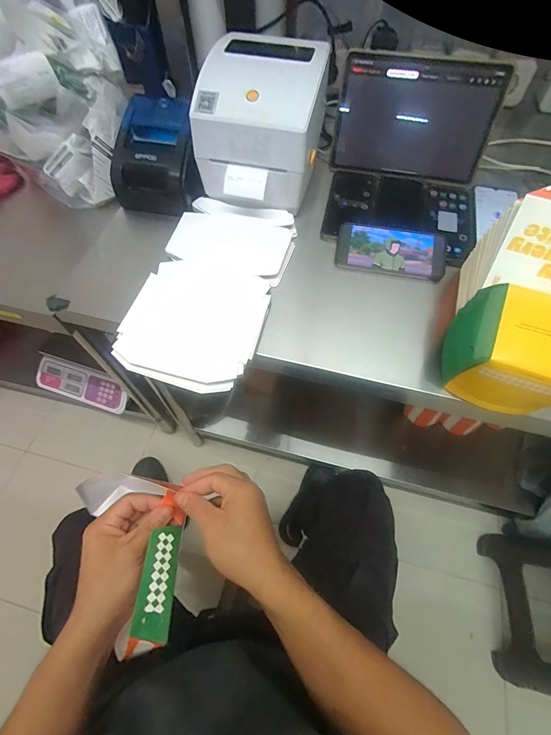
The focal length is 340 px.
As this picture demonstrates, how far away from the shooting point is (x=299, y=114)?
0.457 metres

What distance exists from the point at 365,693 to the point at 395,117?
2.444ft

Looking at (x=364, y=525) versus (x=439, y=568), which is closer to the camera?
(x=364, y=525)

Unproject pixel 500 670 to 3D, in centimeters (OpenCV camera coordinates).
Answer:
(60.1, 80.9, 91.9)

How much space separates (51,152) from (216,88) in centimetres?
29.2

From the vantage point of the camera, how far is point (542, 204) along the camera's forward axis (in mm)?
369

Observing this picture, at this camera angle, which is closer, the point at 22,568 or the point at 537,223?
the point at 537,223

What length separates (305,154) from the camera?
485mm

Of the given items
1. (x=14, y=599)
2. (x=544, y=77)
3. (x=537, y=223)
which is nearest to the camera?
(x=537, y=223)

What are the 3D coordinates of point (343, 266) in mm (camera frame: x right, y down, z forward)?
(105, -156, 531)

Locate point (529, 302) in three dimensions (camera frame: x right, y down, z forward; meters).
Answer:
(0.261, -0.067, 0.354)

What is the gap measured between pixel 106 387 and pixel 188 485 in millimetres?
795

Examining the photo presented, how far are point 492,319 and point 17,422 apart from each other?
1557 mm

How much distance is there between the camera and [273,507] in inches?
43.34

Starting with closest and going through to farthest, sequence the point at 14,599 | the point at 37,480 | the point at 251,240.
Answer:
the point at 251,240 → the point at 14,599 → the point at 37,480

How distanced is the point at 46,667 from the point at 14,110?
0.682 metres

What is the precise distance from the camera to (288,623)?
1.010 ft

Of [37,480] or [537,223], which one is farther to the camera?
[37,480]

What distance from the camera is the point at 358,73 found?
1.781ft

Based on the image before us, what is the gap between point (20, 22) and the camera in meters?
0.490

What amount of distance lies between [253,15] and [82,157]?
18.85 inches

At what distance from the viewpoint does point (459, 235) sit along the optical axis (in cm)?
54.4

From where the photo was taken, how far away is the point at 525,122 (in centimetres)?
76.5
